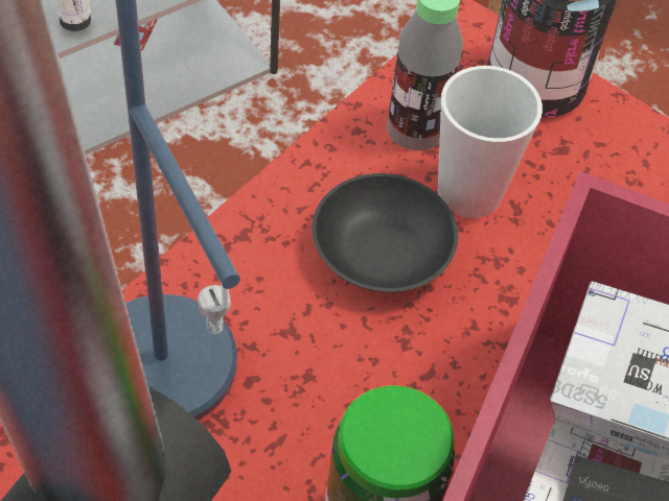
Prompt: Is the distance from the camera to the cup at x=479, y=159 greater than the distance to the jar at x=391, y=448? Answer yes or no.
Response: Yes

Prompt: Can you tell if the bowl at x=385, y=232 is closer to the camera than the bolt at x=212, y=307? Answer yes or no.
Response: No

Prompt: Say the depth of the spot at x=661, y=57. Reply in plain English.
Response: I'd estimate 227.0 centimeters.

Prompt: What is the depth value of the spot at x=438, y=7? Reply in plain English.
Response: The camera is 87.1 centimeters from the spot at x=438, y=7.

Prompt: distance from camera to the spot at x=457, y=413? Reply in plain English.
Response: Close to 84.7 centimeters.

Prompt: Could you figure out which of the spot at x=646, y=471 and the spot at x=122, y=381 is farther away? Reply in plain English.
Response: The spot at x=646, y=471, it's more distant.

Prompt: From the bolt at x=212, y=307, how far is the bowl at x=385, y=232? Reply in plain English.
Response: Around 35.4 centimeters, point to point.

